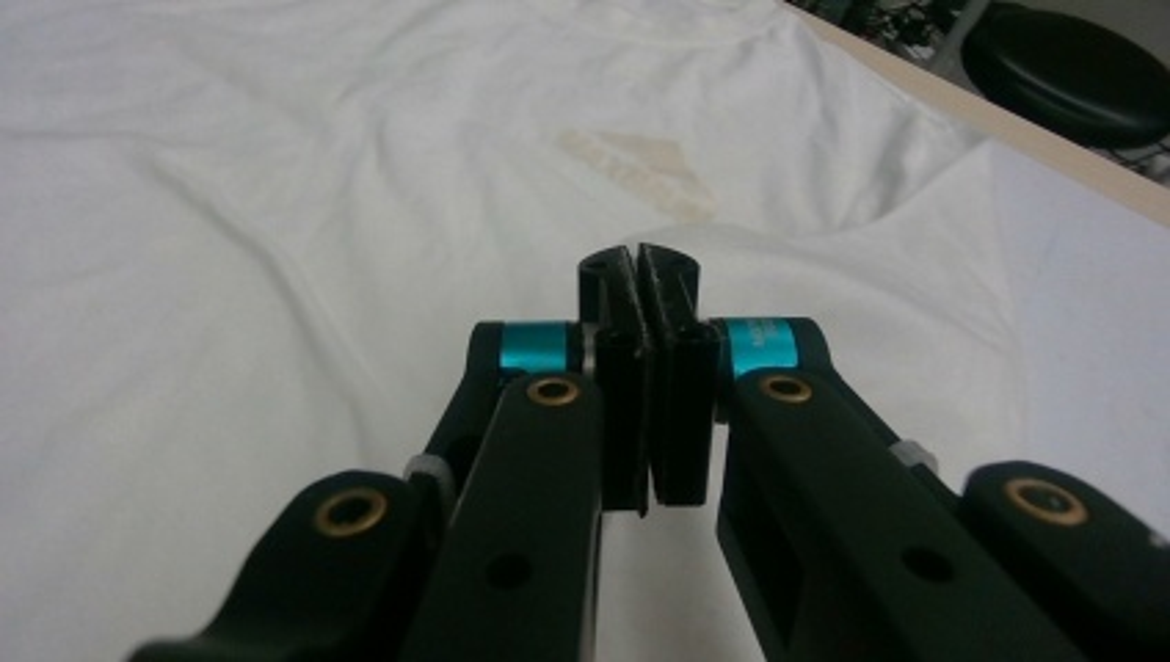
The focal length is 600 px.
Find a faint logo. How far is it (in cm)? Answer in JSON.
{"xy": [641, 172], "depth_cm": 26.1}
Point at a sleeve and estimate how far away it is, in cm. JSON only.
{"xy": [884, 260], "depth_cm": 25.0}
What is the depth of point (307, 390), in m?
0.182
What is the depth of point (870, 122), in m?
0.307
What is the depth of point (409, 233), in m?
0.224
